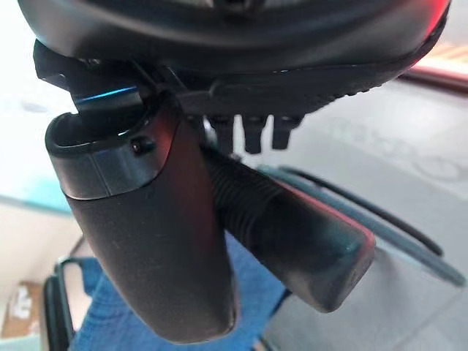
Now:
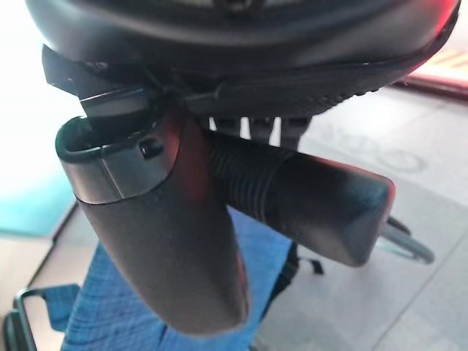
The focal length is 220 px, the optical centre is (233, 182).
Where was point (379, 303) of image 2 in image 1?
[399, 315]
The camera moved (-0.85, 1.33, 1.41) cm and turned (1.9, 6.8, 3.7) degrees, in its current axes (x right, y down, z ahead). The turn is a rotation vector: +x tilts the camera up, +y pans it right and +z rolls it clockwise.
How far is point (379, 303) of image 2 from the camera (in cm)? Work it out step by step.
In image 1: (399, 315)
Lens distortion: small
With the camera's turn undone = (399, 315) rotated by (-1.9, -6.8, -3.7) degrees = (372, 304)
Disparity in x = 372 − 379 = -7 px, too small to triangulate
Estimated depth ≈ 53.3 cm
